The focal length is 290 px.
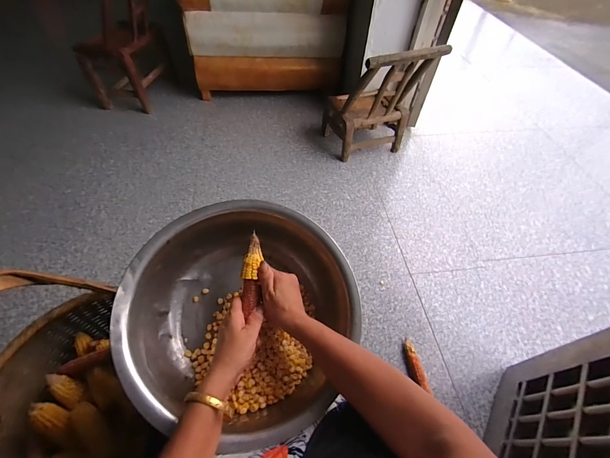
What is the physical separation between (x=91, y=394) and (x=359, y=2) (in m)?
1.559

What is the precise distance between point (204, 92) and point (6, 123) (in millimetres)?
954

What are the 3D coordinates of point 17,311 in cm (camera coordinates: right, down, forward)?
(-85.4, 24.3, 86.4)

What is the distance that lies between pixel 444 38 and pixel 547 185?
29.84 inches

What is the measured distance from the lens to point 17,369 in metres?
0.584

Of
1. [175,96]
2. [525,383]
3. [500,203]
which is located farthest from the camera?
[175,96]

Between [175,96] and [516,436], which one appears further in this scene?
[175,96]

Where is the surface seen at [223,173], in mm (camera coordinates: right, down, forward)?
(-349, -236, 1244)

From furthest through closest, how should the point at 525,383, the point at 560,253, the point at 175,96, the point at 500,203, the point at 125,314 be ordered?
the point at 175,96 > the point at 500,203 > the point at 560,253 > the point at 525,383 > the point at 125,314

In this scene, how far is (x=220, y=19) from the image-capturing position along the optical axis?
1256 millimetres

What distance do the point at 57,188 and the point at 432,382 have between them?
146.9 cm

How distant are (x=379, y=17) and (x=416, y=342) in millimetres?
1178

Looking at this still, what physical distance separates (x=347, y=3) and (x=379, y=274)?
126.0 cm

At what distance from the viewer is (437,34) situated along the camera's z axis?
1.147 m

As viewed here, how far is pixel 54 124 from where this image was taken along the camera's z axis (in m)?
1.383

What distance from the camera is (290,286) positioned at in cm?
43.8

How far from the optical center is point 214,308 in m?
0.509

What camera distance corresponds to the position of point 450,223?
1.146 m

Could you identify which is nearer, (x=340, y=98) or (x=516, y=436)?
(x=516, y=436)

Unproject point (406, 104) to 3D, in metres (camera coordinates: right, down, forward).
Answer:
(0.473, -0.578, 1.354)

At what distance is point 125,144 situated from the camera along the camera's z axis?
1.302 metres

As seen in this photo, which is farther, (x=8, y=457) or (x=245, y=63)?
(x=245, y=63)

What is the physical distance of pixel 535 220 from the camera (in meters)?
1.145
